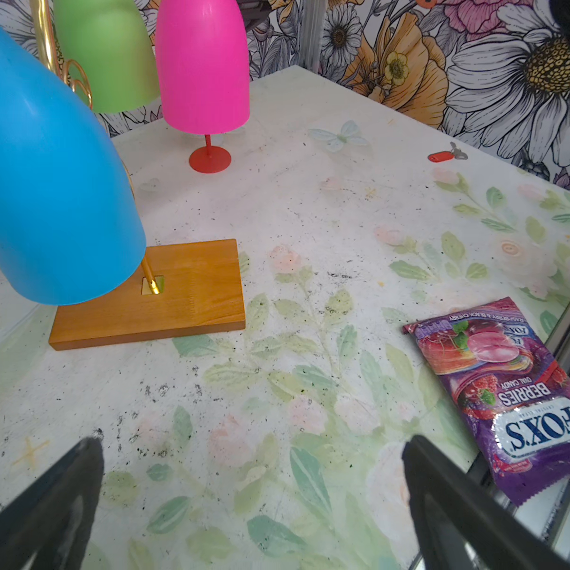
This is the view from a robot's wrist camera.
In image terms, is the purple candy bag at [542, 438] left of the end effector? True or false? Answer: false
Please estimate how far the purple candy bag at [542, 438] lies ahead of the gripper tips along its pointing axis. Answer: Approx. 12.9 cm.
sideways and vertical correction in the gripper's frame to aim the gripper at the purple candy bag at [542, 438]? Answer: 25.4 cm to the right, then 16.0 cm down.
